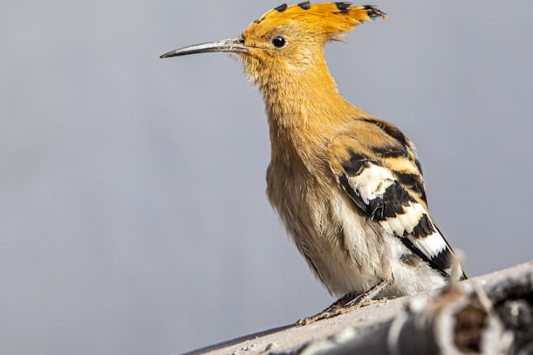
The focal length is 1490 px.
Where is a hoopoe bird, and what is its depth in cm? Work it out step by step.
Position in the image: (337, 164)
Opposite edges: (269, 12), (399, 295)
Size in pixels = √((399 - 269)² + (295 - 12)²) = 311 px
True size ≈ 17.5 cm
Distance = focal length · true size / size in pixels = 1490 · 17.5 / 311 = 83.8 cm
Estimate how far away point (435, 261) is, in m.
0.83
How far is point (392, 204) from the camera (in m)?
0.83
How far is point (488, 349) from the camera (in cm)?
42.7
